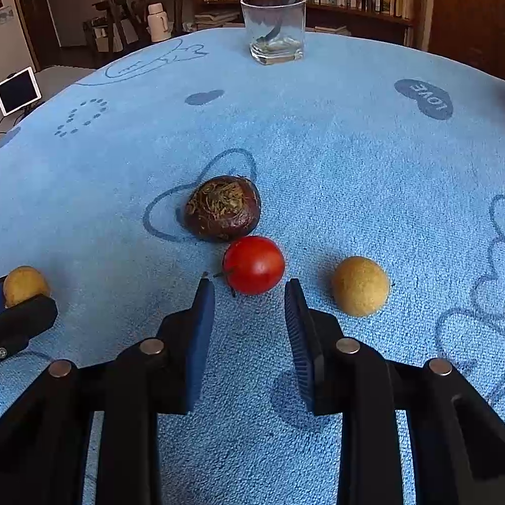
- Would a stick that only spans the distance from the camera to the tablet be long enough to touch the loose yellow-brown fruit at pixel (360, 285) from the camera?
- Yes.
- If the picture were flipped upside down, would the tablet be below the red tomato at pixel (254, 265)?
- Yes.
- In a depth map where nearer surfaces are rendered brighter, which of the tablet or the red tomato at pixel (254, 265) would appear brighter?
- The red tomato.
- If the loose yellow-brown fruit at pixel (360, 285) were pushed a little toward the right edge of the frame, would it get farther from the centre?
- Yes.
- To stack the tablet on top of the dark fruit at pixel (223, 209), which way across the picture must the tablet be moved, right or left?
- Right.
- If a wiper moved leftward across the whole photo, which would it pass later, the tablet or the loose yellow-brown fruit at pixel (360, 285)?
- The tablet.
